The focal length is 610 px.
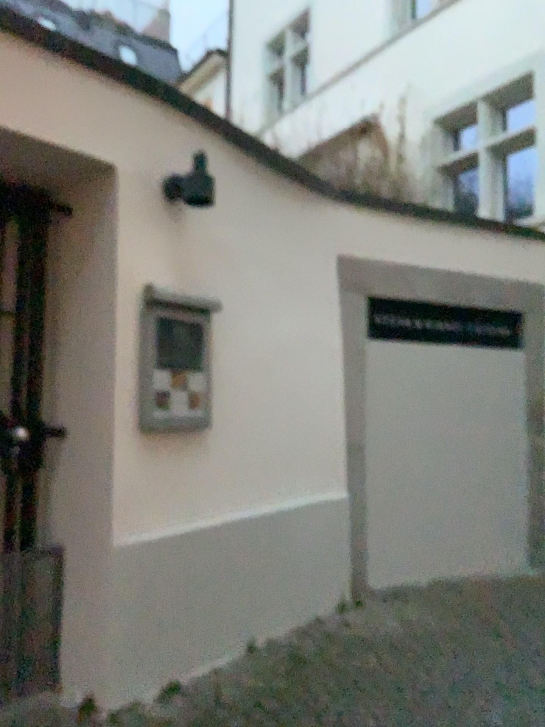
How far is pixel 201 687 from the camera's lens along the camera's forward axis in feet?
8.29

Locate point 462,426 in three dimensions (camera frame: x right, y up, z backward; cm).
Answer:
(133, -49, -427)

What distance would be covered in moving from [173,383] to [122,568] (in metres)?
0.74

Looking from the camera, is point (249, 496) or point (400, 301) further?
point (400, 301)

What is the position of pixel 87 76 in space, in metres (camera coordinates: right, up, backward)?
(-0.71, 1.07, -2.37)

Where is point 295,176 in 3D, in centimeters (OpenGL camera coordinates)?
(14, 104, -358)

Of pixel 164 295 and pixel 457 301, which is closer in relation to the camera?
pixel 164 295

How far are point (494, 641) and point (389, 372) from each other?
1.65m

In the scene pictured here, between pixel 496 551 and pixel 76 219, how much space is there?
3549 mm

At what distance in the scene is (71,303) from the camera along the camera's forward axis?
104 inches

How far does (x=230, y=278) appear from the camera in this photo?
2.98 meters

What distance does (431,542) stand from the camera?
4.08 metres

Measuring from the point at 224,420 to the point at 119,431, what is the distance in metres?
0.60

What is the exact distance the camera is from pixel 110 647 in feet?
7.68

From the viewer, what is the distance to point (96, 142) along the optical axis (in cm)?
238

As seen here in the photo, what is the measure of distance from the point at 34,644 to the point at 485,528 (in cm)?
307

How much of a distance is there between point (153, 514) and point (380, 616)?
5.43ft

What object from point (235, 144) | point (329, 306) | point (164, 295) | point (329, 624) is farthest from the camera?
point (329, 306)

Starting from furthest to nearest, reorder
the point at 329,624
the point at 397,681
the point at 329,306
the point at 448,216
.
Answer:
1. the point at 448,216
2. the point at 329,306
3. the point at 329,624
4. the point at 397,681

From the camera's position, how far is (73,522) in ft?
8.29

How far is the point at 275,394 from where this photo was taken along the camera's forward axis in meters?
3.20

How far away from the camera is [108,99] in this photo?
7.97ft

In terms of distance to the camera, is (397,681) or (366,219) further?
(366,219)
